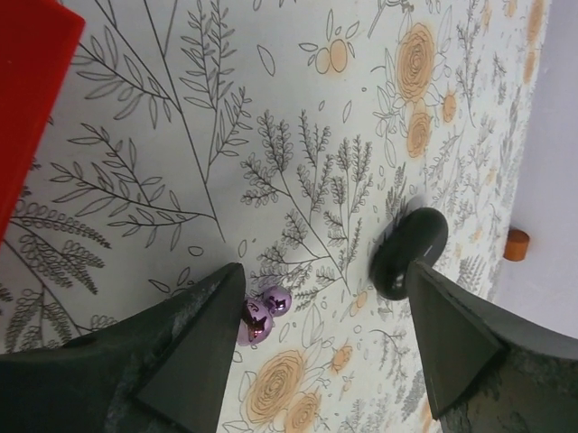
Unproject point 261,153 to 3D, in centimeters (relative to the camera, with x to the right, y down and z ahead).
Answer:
(-1.0, -2.3, 14.6)

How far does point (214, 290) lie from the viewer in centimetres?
11.4

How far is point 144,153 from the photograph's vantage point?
4.59 inches

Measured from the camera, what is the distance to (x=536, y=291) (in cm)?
47.8

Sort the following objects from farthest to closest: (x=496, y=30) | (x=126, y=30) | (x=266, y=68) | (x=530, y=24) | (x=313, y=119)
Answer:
1. (x=530, y=24)
2. (x=496, y=30)
3. (x=313, y=119)
4. (x=266, y=68)
5. (x=126, y=30)

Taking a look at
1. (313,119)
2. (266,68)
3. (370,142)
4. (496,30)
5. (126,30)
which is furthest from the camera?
(496,30)

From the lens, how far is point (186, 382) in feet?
0.302

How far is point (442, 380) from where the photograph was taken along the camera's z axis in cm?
9.7

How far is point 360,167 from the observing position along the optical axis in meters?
0.193

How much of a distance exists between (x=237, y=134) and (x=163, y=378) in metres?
0.084

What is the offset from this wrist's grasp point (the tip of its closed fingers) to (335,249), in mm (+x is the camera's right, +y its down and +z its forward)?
(10, -3, 49)

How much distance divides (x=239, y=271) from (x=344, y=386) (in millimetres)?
150

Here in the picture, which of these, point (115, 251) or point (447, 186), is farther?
point (447, 186)

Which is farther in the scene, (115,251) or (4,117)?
(115,251)

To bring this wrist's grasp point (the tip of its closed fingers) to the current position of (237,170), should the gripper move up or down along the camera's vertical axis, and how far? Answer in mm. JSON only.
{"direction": "up", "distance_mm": 36}

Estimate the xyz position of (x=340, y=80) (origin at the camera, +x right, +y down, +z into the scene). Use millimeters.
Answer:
(22, -58, 165)

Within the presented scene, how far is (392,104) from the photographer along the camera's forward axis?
19.8cm

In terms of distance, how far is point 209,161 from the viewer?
0.434 feet

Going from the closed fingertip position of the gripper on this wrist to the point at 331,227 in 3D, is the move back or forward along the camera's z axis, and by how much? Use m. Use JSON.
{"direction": "forward", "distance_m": 0.042}

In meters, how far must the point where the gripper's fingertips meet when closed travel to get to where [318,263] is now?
0.043

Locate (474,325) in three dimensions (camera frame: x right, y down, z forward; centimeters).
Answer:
(3.9, 2.3, 7.8)

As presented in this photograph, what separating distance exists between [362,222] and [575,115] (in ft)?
1.037

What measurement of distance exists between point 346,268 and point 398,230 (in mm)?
45

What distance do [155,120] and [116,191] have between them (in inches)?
0.91

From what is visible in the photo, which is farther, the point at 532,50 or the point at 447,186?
the point at 532,50

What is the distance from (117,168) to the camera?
11.2cm

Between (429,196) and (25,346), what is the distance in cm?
23.1
